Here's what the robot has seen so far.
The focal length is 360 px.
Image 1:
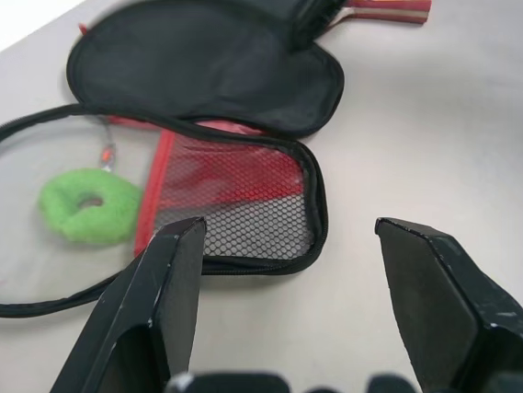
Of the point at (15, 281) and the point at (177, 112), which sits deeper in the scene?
the point at (177, 112)
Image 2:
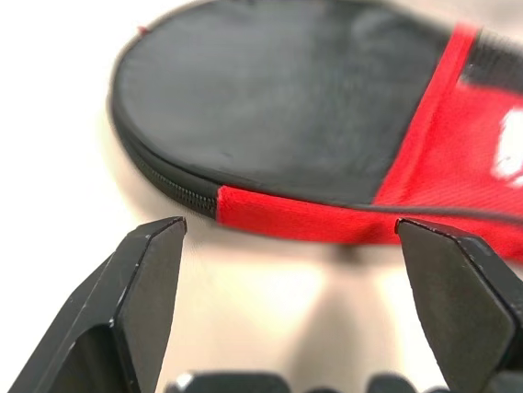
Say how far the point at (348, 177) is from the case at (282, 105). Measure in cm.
4.6 centimetres
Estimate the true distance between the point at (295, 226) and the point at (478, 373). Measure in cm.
6.2 centimetres
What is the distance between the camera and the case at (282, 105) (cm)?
14.8 centimetres
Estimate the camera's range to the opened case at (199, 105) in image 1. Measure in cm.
26.4 centimetres
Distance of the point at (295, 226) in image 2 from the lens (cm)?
11.6 centimetres
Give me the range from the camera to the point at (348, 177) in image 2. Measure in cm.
12.0 centimetres
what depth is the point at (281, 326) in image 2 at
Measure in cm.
11.2 centimetres
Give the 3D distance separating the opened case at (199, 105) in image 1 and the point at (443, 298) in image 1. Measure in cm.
22.8 centimetres
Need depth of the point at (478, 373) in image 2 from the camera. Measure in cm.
6.7 centimetres
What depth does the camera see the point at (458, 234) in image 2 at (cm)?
8.0 centimetres
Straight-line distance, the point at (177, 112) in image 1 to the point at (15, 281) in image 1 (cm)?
14.3 centimetres
